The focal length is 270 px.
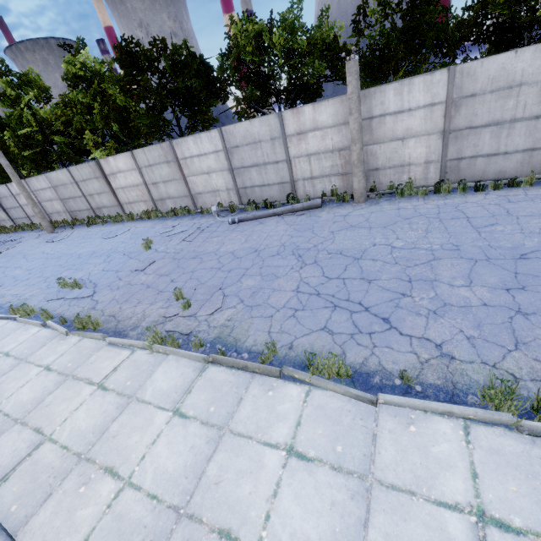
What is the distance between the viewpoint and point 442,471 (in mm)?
2984

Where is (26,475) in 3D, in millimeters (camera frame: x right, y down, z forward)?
(-3645, 3064, 4043)

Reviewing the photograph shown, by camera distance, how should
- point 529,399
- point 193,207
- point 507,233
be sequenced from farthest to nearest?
point 193,207 → point 507,233 → point 529,399

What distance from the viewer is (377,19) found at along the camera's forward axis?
11406 mm

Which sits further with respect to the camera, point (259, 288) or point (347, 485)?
point (259, 288)

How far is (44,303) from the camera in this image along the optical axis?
9.29 m

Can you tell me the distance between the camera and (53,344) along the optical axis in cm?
693

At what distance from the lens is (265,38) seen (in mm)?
13133

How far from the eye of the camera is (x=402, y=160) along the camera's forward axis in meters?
10.2

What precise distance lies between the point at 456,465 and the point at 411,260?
448cm

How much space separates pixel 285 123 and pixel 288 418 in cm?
1099

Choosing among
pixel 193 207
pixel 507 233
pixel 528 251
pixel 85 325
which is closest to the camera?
pixel 528 251

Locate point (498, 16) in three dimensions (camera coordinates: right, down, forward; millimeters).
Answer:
(8646, -9640, 10266)

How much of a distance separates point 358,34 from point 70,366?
17.1m

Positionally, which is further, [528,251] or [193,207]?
[193,207]

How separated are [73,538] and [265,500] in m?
2.36

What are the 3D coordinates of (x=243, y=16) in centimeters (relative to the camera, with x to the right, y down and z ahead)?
(-133, -1227, 1307)

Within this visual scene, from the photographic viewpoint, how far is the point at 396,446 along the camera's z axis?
3.28 meters

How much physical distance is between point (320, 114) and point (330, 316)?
340 inches

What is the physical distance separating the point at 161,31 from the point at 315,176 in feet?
315

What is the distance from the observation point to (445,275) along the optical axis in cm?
580

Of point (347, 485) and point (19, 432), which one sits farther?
point (19, 432)

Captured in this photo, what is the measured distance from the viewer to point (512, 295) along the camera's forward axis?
490cm
